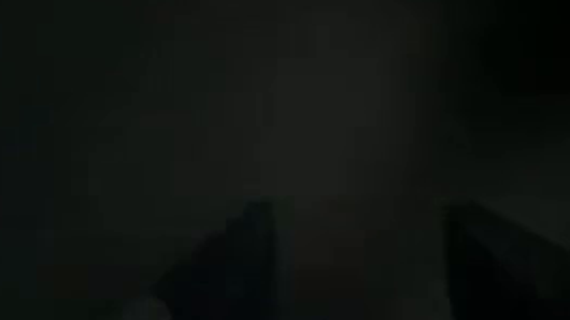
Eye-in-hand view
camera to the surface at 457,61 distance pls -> roughly 0.272 m
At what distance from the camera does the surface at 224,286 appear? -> roughly 0.075 m
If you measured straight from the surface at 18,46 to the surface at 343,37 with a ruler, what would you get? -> roughly 0.117 m
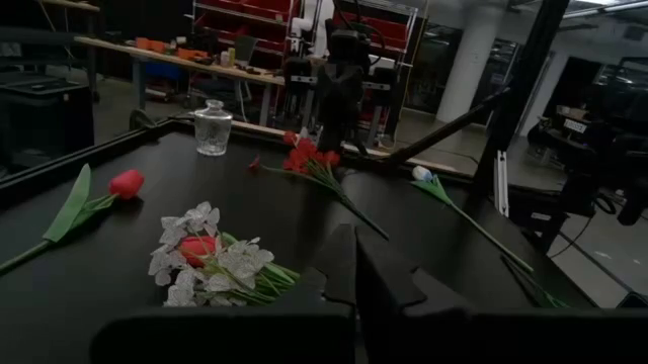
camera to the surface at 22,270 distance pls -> roughly 0.293 m
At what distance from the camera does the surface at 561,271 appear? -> roughly 0.482 m
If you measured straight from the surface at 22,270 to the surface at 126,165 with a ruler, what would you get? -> roughly 0.265 m
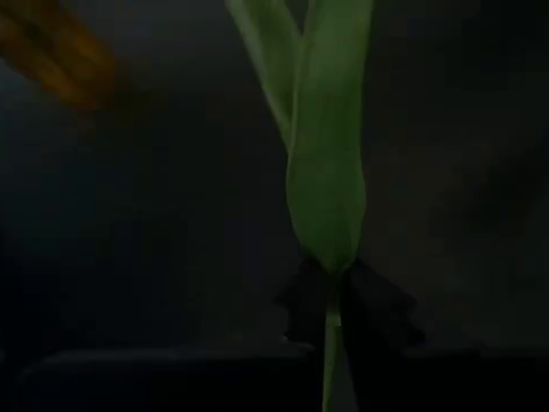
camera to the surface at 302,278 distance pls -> roughly 0.087 m
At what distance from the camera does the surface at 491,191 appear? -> roughly 0.279 m
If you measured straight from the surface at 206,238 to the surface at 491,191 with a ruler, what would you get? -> roughly 0.228 m
